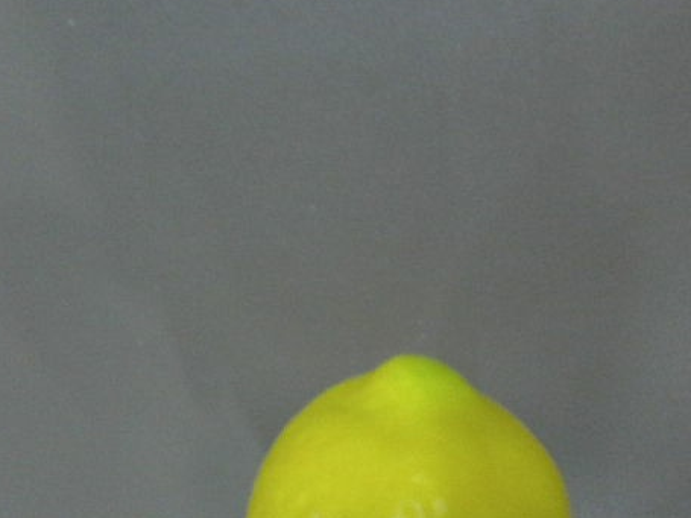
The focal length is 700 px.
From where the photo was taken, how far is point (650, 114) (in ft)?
0.533

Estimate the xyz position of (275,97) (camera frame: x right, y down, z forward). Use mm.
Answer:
(-17, -38, 167)

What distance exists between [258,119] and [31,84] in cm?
5.7

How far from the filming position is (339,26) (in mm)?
162

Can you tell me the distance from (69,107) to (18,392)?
0.080 metres

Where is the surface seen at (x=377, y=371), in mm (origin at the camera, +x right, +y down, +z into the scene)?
(7, 23, 146)

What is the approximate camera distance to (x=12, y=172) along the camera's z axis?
0.575ft

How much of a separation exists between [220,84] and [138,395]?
3.37 inches

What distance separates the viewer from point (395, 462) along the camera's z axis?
0.121m

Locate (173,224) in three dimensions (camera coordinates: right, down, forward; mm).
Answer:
(-43, -9, 176)

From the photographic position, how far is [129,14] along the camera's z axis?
6.45 inches

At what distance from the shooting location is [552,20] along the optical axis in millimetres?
159

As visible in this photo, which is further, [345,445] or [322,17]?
[322,17]

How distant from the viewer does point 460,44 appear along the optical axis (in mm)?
161

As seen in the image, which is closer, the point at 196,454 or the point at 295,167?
the point at 295,167

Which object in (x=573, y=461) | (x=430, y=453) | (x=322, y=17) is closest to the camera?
(x=430, y=453)

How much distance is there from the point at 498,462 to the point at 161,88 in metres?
0.113

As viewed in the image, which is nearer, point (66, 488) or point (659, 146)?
point (659, 146)

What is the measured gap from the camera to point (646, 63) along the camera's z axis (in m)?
0.160

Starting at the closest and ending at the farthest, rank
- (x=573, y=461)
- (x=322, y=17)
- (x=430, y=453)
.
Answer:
(x=430, y=453) < (x=322, y=17) < (x=573, y=461)

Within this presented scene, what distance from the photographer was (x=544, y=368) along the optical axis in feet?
0.588

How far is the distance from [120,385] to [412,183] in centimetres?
9.4

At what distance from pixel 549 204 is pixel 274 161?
6.7cm
